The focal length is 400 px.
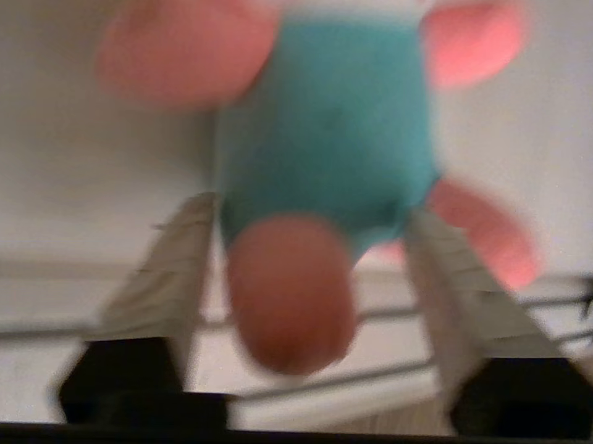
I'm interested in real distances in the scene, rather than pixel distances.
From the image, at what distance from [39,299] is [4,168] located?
0.058 meters

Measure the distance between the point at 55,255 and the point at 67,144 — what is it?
0.159ft

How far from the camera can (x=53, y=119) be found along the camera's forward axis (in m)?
0.158

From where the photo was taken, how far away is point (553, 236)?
41.8cm

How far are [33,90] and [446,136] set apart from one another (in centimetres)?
26.7

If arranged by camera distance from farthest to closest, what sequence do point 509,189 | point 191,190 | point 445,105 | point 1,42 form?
point 509,189 → point 445,105 → point 191,190 → point 1,42

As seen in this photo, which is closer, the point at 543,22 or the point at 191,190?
the point at 191,190

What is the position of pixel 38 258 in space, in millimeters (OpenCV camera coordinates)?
(-111, 16, 164)

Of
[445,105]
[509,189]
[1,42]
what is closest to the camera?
[1,42]

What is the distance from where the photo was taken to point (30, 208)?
6.21 inches

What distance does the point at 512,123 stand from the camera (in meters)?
0.359

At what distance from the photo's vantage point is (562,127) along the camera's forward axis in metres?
0.401

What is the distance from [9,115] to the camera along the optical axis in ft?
0.488

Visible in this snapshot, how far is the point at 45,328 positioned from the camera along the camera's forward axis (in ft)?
0.560

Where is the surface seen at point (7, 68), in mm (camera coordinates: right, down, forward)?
(-111, -59, 147)

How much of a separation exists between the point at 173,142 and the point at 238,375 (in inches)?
5.45

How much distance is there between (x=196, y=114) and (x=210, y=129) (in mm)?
11

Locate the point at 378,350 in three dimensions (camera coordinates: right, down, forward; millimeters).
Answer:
(62, 98, 309)

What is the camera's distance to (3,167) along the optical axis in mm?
149

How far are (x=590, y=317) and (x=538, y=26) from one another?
1.106 feet

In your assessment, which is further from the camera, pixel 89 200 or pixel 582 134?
pixel 582 134

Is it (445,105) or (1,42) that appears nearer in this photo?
(1,42)

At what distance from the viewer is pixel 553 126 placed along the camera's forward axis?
1.288ft
